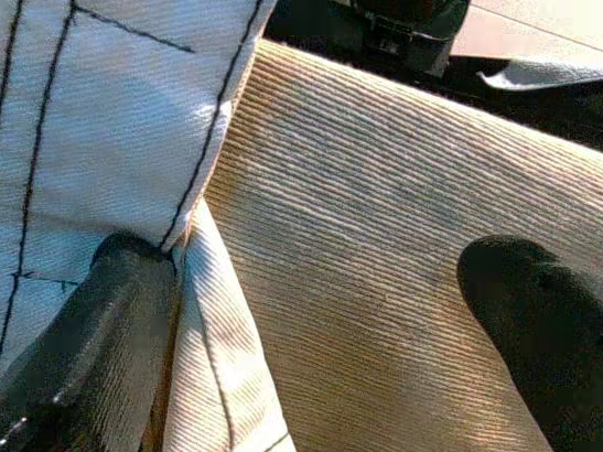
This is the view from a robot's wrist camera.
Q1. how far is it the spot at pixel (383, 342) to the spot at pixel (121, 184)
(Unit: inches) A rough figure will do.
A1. Best guess: 3 inches.

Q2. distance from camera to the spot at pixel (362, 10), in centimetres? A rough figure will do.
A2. Close to 49 centimetres.

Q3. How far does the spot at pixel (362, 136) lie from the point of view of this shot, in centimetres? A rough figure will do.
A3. Close to 10 centimetres.

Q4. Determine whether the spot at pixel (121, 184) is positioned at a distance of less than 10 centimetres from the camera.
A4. Yes

